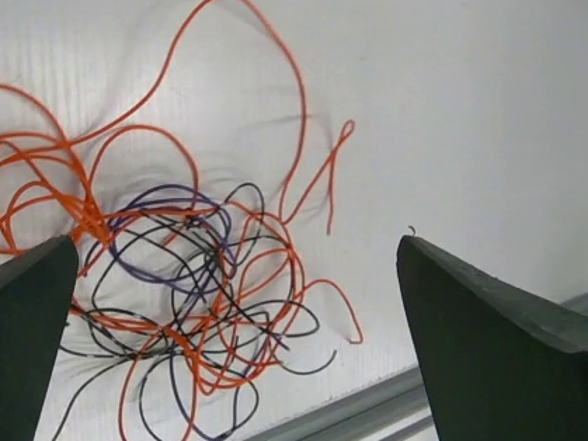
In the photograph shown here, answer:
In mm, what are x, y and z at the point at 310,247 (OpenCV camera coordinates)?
(8, 17, 341)

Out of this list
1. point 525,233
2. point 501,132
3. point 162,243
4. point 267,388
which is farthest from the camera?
point 525,233

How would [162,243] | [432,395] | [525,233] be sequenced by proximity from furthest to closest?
[525,233]
[162,243]
[432,395]

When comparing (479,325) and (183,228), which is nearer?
(479,325)

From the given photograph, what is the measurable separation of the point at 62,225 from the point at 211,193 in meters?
0.080

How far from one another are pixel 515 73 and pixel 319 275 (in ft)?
0.721

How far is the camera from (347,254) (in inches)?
14.18

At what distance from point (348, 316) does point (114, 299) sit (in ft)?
0.538

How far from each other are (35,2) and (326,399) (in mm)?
300

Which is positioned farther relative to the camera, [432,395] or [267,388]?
[267,388]

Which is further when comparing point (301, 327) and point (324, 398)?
point (324, 398)

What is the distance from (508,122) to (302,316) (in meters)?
0.222

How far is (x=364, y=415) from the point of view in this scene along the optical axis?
0.407 m

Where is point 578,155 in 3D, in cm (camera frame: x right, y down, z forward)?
(24.4, -5.6, 49.2)

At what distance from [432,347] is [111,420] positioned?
0.218m

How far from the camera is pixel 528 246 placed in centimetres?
48.1

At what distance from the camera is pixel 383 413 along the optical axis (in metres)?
0.418

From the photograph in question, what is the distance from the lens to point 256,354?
333mm

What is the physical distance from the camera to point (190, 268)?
29.5 cm

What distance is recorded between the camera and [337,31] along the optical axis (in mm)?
319

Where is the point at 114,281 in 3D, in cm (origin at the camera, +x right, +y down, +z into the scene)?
(-9.2, 3.1, 26.9)

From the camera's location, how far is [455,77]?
0.384 meters

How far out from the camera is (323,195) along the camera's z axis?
0.338 metres
